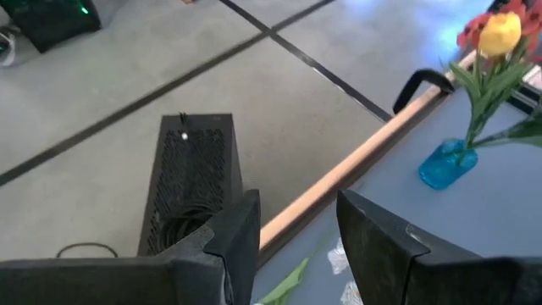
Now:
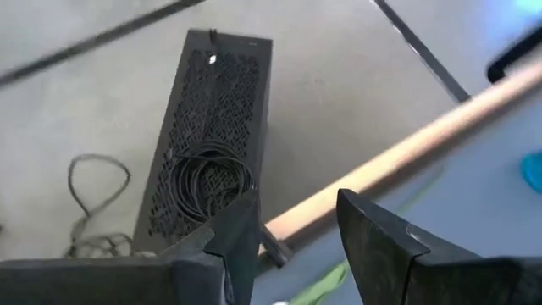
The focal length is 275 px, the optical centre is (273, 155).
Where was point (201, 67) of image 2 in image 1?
[175, 143]
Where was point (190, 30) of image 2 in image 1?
[164, 116]
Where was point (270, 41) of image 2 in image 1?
[230, 114]
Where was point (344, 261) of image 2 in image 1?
[301, 263]
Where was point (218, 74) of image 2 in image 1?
[191, 147]
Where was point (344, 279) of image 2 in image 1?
[302, 279]
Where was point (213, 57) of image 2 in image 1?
[185, 134]
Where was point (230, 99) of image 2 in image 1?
[203, 165]
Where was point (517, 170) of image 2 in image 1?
[417, 175]
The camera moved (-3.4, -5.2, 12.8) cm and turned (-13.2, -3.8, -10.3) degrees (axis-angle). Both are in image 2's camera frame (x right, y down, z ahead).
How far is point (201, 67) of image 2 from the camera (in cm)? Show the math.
Match in image 1: (175, 143)
Lens distortion: small
Without the rotation = (175, 143) rotated by (13.2, 3.8, 10.3) degrees = (201, 63)
Shift in y = 63 − 67 = -4 px, too small to triangulate
Depth ≈ 72.6 cm
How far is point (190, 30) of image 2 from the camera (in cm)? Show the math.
Match in image 1: (164, 116)
Lens distortion: small
Without the rotation = (164, 116) rotated by (13.2, 3.8, 10.3) degrees = (193, 31)
Shift in x = 193 − 190 = 3 px, too small to triangulate
Depth ≈ 75.9 cm
